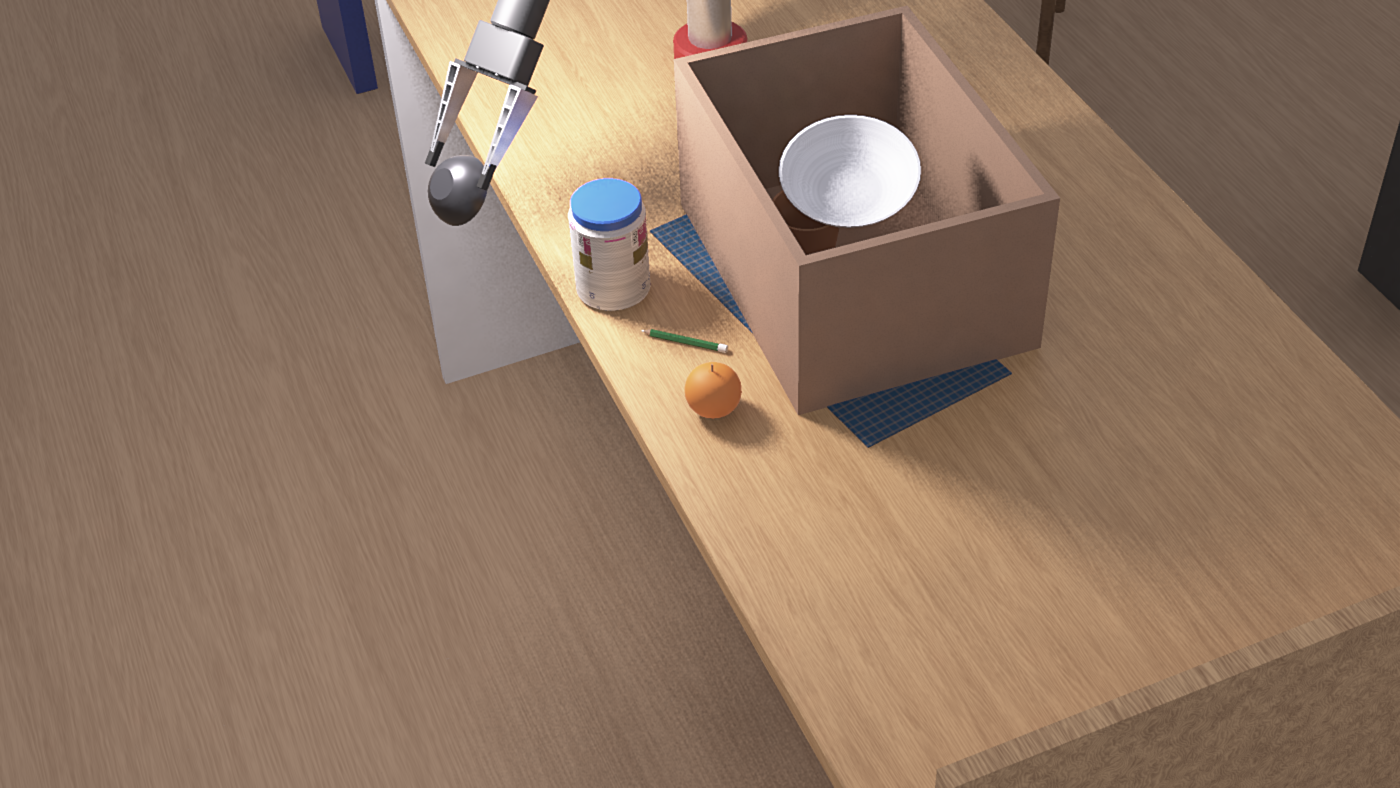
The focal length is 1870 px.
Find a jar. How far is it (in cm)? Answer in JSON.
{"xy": [609, 244], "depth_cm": 214.7}
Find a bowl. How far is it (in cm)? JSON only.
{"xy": [456, 190], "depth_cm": 218.2}
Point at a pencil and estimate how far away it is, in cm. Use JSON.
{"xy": [686, 340], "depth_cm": 217.5}
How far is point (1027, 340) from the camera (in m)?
2.141
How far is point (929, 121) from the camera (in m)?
2.270
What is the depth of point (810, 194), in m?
2.137
